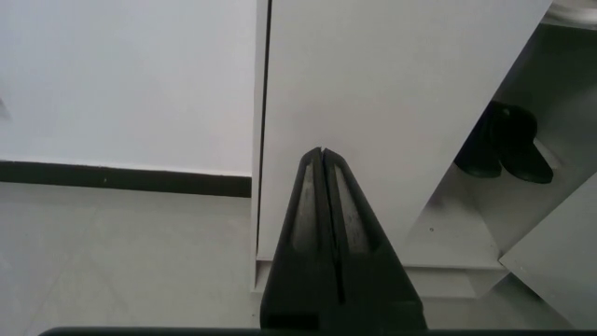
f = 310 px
Prompt: dist the floor located at column 121, row 243 to the spot at column 533, row 153, in inches? Tell me briefly.
Response: Somewhere around 33.1 in.

Prompt: Depth check: is the spot at column 302, row 40 in front of the floor located at column 121, row 243 from the camera's point of view?
Response: Yes.

Prompt: Find the distance between the spot at column 384, row 192 and the camera. Report lengths in inches. Tell me briefly.
Response: Approximately 17.0 in.

Prompt: Tell me: the spot at column 124, row 87 or the spot at column 533, row 153, which is nearer the camera? Answer in a sentence.
Response: The spot at column 533, row 153 is nearer the lens.

Prompt: Judging from the image, how far is the spot at column 302, row 40 from the spot at column 537, row 160, in inches? Tell me briefly.
Response: 17.5 in or so.

Prompt: How far does the spot at column 199, row 104 lie from the point of view of this shot, in inches? Tell me briefly.
Response: Roughly 25.7 in from the viewpoint.

